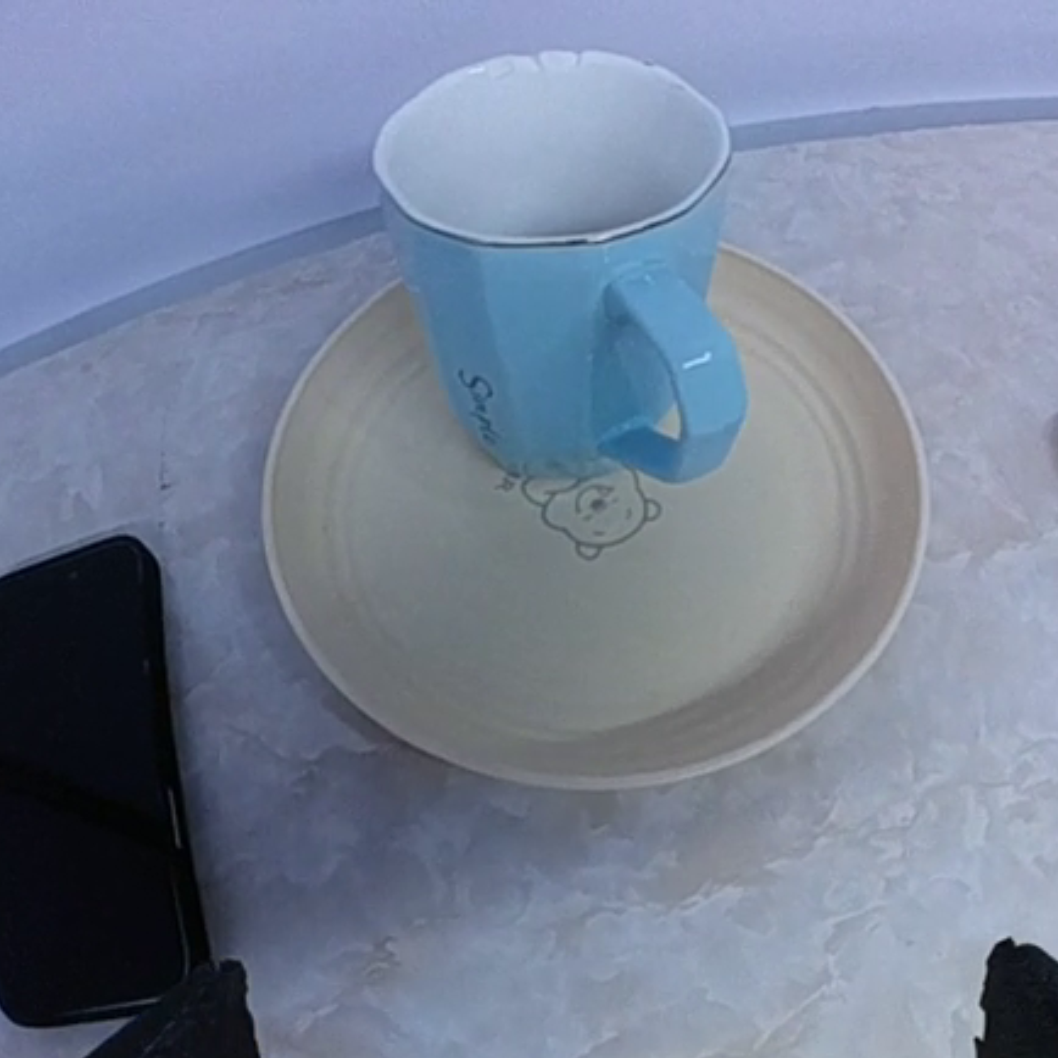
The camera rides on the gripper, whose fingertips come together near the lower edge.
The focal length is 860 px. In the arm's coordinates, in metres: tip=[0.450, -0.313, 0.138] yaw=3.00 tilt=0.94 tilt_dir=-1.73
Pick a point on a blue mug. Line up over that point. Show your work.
Blue mug: at (552, 181)
Where the gripper would land: (609, 1006)
Offset right in the picture ≈ -0.013 m
Offset up in the picture ≈ 0.194 m
Picture right, in the arm's axes = (cos(yaw), sin(yaw)) = (cos(3.00), sin(3.00)) = (-0.990, 0.141)
Picture up, in the arm's axes = (-sin(yaw), cos(yaw)) = (-0.141, -0.990)
Move = offset right × picture right + offset up × picture up = -0.013 × (-0.990, 0.141) + 0.194 × (-0.141, -0.990) = (-0.014, -0.194) m
Goal = tip + move = (0.450, -0.313) + (-0.014, -0.194) = (0.436, -0.507) m
Distance to move = √((-0.014)² + (-0.194)²) = 0.195 m
Already lined up (within 0.02 m)? 0.195 ≥ 0.02, so no
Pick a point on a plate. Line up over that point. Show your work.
Plate: at (613, 632)
Where the gripper would land: (609, 1006)
Offset right in the picture ≈ 0.002 m
Offset up in the picture ≈ 0.104 m
Picture right, in the arm's axes = (cos(yaw), sin(yaw)) = (cos(3.00), sin(3.00)) = (-0.990, 0.141)
Picture up, in the arm's axes = (-sin(yaw), cos(yaw)) = (-0.141, -0.990)
Move = offset right × picture right + offset up × picture up = 0.002 × (-0.990, 0.141) + 0.104 × (-0.141, -0.990) = (-0.017, -0.103) m
Goal = tip + move = (0.450, -0.313) + (-0.017, -0.103) = (0.433, -0.416) m
Distance to move = √((-0.017)² + (-0.103)²) = 0.104 m
Already lined up (within 0.02 m)? 0.104 ≥ 0.02, so no
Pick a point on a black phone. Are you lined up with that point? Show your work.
Black phone: at (93, 920)
Where the gripper would land: (609, 1006)
Offset right in the picture ≈ -0.145 m
Offset up in the picture ≈ 0.014 m
Picture right, in the arm's axes = (cos(yaw), sin(yaw)) = (cos(3.00), sin(3.00)) = (-0.990, 0.141)
Picture up, in the arm's axes = (-sin(yaw), cos(yaw)) = (-0.141, -0.990)
Move = offset right × picture right + offset up × picture up = -0.145 × (-0.990, 0.141) + 0.014 × (-0.141, -0.990) = (0.142, -0.034) m
Goal = tip + move = (0.450, -0.313) + (0.142, -0.034) = (0.592, -0.347) m
Distance to move = √(0.142² + (-0.034)²) = 0.146 m
Lined up (within 0.02 m)? 0.146 ≥ 0.02, so no
